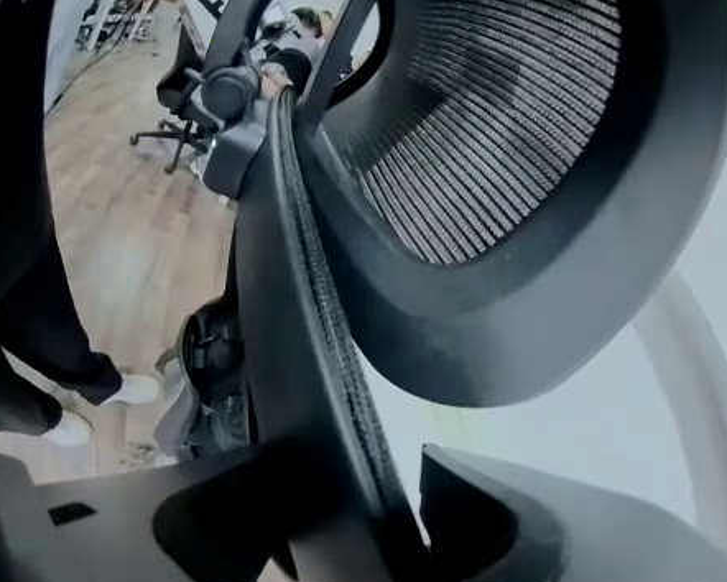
<question>How far apart are pixel 162,180 and pixel 147,229 in real space, point to point? Measure in centimeters.</question>
<answer>roughly 48.7cm</answer>
<question>camera distance: pixel 162,180 less than pixel 157,286?</question>
<answer>no</answer>
<question>How much distance separates the camera from pixel 155,191? Measure in centimeters.</question>
<answer>roughly 123.3cm</answer>
<question>Which has the larger depth value, pixel 458,424 or pixel 145,434?</question>
<answer>pixel 145,434</answer>
